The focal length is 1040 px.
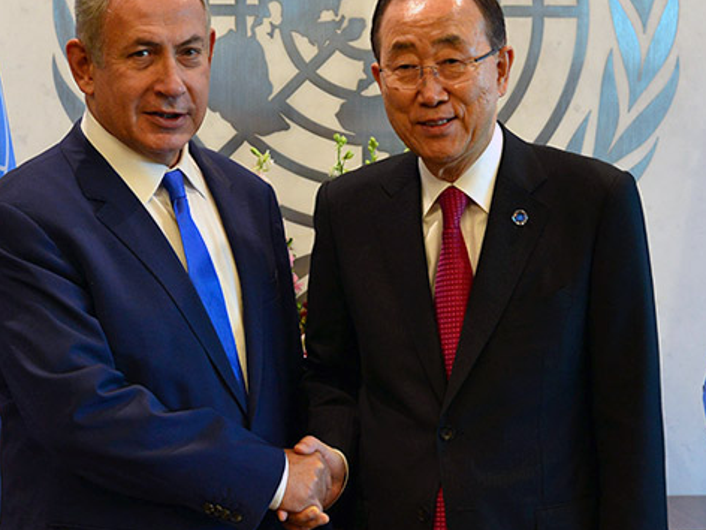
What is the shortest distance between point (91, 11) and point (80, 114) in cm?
103

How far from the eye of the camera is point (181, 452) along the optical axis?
1.54 metres

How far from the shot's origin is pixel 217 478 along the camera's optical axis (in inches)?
61.1

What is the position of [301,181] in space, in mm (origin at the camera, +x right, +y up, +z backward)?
(-135, 217, -2716)

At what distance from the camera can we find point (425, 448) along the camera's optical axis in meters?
1.71

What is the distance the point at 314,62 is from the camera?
2.70 m

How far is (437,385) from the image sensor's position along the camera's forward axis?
5.62 feet

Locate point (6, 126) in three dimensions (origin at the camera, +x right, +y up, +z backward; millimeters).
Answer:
(-790, 316, -2344)

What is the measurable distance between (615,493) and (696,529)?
2.69ft

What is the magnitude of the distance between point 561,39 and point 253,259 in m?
1.28

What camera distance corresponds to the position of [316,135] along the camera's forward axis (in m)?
2.70

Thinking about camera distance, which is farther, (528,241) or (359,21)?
(359,21)

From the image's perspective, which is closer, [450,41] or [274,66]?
[450,41]

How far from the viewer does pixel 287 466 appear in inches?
65.4

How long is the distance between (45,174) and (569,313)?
2.88 feet

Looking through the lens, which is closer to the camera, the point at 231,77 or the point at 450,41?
the point at 450,41

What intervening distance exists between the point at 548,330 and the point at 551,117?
1154mm

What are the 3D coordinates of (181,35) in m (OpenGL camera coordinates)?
(-0.28, 0.37, -1.68)

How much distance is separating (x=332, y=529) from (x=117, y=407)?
25.2 inches

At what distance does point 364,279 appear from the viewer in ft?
5.96

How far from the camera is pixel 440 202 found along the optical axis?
5.98 feet
